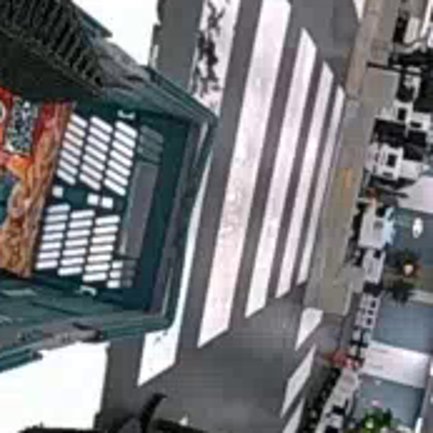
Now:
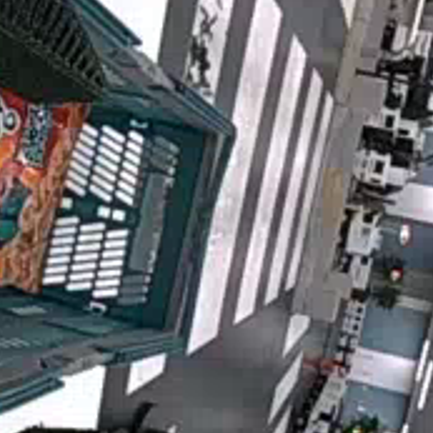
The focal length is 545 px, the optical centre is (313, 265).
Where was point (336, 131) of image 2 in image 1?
[348, 125]
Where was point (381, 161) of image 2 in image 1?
[394, 154]
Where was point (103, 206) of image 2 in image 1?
[93, 194]
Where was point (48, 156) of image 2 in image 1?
[35, 145]
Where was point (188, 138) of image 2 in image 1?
[172, 128]
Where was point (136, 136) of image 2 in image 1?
[123, 126]
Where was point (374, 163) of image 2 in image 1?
[386, 157]
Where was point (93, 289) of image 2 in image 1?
[83, 273]
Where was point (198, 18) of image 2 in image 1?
[206, 13]
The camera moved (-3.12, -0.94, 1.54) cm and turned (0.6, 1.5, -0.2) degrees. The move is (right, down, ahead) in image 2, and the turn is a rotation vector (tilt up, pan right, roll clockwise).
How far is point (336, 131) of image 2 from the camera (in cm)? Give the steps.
In image 1: (348, 125)
Lens distortion: small
With the camera's turn undone = (348, 125) rotated by (-0.6, -1.5, 0.2) degrees = (334, 131)
Parallax in x = 334 - 336 = -2 px, too small to triangulate
Estimated depth ≈ 676.4 cm
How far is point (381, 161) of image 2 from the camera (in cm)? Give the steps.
In image 1: (394, 154)
Lens distortion: small
With the camera's turn undone = (394, 154) rotated by (-0.6, -1.5, 0.2) degrees = (380, 161)
Parallax in x = 380 - 381 = -1 px, too small to triangulate
Estimated depth ≈ 927.2 cm
